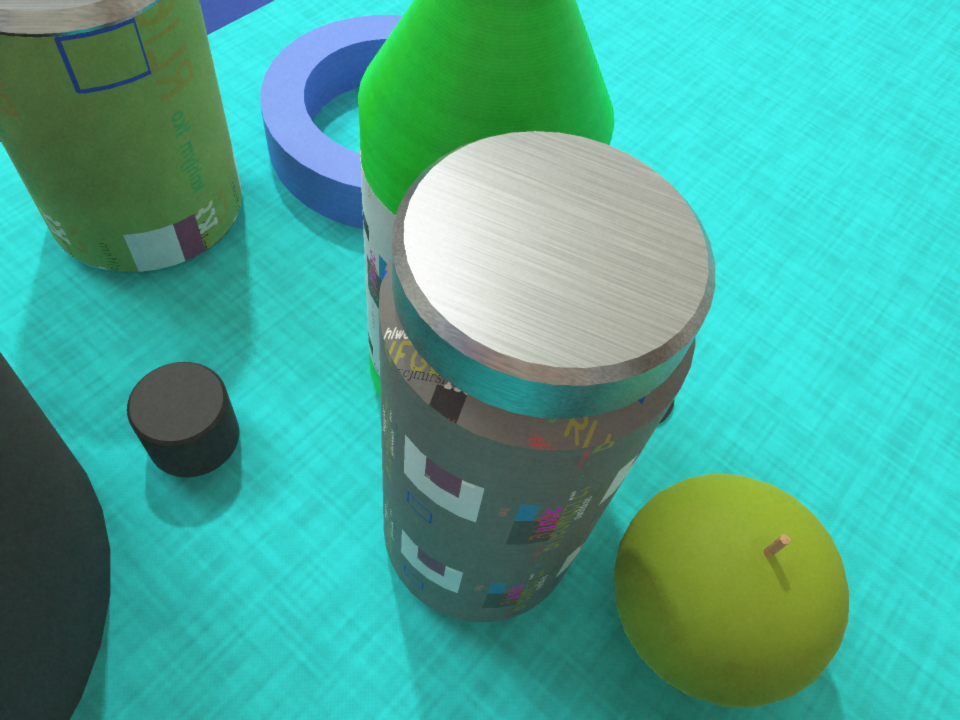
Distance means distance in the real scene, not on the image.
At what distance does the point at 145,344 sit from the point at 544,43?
0.191 m

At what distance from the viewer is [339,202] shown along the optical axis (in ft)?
1.022

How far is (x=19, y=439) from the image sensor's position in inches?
7.03

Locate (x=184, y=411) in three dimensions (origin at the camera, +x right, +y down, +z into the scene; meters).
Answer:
(-0.092, 0.016, 0.242)

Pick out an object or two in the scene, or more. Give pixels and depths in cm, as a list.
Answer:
- cylinder (184, 419): 24.0 cm

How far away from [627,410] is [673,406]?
0.157 meters

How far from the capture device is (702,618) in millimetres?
197

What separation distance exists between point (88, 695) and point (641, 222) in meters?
0.201

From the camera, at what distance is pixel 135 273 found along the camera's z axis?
29.9 centimetres

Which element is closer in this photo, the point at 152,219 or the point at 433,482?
the point at 433,482

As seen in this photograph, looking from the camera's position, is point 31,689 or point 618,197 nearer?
point 618,197

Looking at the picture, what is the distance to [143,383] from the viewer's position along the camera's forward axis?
24.5 centimetres

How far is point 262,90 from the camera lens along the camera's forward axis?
1.066 feet

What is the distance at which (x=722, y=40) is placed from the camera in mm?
415

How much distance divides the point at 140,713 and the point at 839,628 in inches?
7.54

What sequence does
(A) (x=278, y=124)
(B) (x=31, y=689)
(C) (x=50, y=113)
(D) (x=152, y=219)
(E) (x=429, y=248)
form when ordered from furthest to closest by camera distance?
(A) (x=278, y=124) → (D) (x=152, y=219) → (C) (x=50, y=113) → (B) (x=31, y=689) → (E) (x=429, y=248)

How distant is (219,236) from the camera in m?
0.304

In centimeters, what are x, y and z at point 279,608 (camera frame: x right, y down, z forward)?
(-6.1, 7.6, 23.8)
